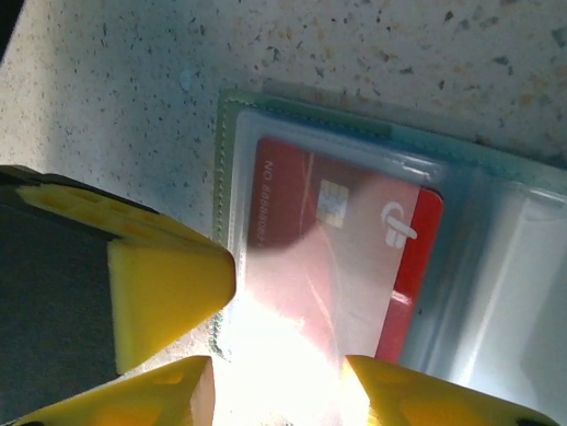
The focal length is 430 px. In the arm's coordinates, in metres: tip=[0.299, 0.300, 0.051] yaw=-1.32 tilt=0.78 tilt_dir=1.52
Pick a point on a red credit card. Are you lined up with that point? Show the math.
Red credit card: at (340, 241)
Going straight down, the gripper lands at: (354, 327)
Offset right in the image ≈ -0.004 m
Offset up in the image ≈ 0.024 m
Image right, in the arm's axes = (cos(yaw), sin(yaw)) = (cos(-1.32), sin(-1.32)) = (0.248, -0.969)
Image up, in the arm's axes = (-sin(yaw), cos(yaw)) = (0.969, 0.248)
Move = offset right × image right + offset up × image up = -0.004 × (0.248, -0.969) + 0.024 × (0.969, 0.248) = (0.022, 0.010) m
Goal = tip + move = (0.299, 0.300) + (0.022, 0.010) = (0.321, 0.310) m
Length of the move = √(0.022² + 0.010²) = 0.024 m
Lined up (within 0.02 m)? 0.024 ≥ 0.02, so no
